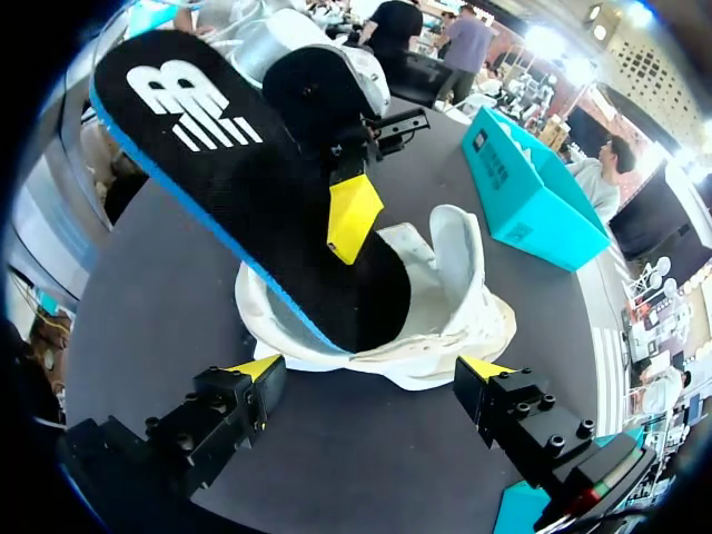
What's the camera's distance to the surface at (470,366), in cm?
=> 9.2
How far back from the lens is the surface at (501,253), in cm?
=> 36.6
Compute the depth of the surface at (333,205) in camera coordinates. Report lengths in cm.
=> 11.1
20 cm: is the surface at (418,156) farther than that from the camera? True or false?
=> True
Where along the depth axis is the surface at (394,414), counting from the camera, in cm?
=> 20.6
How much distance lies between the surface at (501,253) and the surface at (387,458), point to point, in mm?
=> 358
